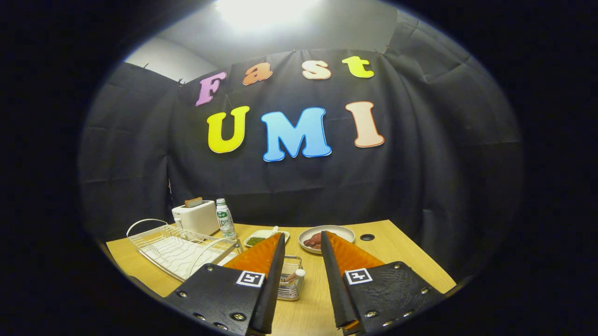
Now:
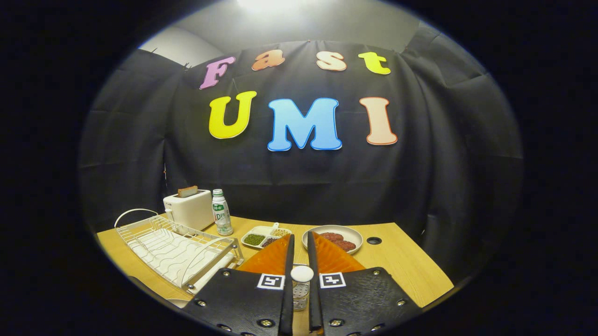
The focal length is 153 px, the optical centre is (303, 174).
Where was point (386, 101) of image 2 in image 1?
[370, 105]
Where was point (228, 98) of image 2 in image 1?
[223, 114]
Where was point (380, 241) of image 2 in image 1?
[373, 237]
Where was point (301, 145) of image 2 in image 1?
[293, 154]
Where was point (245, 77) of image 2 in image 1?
[238, 92]
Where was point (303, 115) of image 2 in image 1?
[294, 125]
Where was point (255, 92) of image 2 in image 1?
[248, 107]
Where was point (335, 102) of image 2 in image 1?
[322, 111]
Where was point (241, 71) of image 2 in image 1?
[233, 86]
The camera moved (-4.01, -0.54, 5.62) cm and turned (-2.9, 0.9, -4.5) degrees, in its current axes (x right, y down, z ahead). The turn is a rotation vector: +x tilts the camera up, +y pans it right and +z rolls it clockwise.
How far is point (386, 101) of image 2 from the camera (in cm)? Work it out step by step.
In image 1: (370, 105)
Lens distortion: too large to triangulate
Estimated depth ≈ 64.1 cm
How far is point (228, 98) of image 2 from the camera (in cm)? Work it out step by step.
In image 1: (223, 114)
Lens distortion: too large to triangulate
Estimated depth ≈ 69.4 cm
